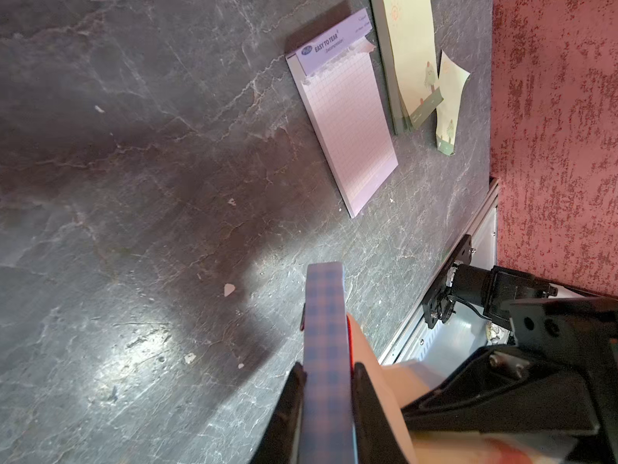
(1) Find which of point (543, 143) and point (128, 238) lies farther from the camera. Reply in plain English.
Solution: As for point (543, 143) and point (128, 238), the farther away is point (543, 143).
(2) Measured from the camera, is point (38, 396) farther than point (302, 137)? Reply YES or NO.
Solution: NO
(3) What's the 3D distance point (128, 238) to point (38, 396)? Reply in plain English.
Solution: The vector from point (128, 238) to point (38, 396) has a length of 8.1 centimetres.
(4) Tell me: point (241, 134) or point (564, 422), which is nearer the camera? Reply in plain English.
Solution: Checking point (241, 134) against point (564, 422), the one with less depth is point (564, 422).
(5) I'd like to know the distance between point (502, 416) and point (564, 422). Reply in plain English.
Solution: The direct distance between point (502, 416) and point (564, 422) works out to 2.3 centimetres.
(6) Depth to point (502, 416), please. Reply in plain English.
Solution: From where the picture was taken, point (502, 416) is about 11.1 centimetres away.
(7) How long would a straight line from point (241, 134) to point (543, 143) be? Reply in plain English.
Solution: Point (241, 134) and point (543, 143) are 65.6 centimetres apart.
